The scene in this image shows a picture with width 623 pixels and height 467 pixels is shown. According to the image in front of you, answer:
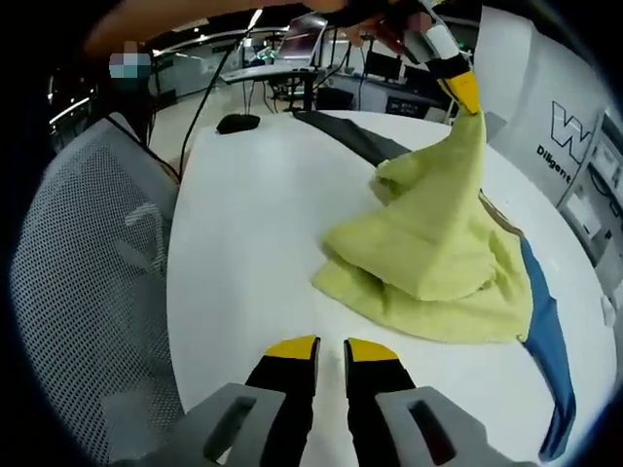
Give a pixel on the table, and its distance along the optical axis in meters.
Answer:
(243, 243), 0.186 meters

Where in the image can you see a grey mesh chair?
(88, 253)

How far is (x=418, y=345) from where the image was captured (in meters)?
0.135

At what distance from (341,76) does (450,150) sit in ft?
8.914

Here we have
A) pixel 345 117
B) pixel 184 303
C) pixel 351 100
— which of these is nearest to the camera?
pixel 184 303

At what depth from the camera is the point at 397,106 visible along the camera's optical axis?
1691 millimetres

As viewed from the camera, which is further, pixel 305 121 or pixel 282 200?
pixel 305 121

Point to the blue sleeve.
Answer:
(550, 340)

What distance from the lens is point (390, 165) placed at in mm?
244

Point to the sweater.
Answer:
(437,253)

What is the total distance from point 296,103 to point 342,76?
4.974 feet

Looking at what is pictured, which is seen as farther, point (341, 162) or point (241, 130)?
point (241, 130)

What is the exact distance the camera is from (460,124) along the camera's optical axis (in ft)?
0.490

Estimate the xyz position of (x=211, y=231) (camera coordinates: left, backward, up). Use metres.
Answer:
(0.117, -0.193, 0.013)

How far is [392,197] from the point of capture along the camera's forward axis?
0.813 feet

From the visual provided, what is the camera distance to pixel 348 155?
0.317m

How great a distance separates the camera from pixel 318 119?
43.1cm

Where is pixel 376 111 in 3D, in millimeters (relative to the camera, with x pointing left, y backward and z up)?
(-554, -1790, 1393)

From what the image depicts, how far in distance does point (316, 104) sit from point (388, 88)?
40.45 inches

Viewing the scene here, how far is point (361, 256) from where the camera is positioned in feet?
0.567

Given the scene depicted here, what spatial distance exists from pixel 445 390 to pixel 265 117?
0.606 meters
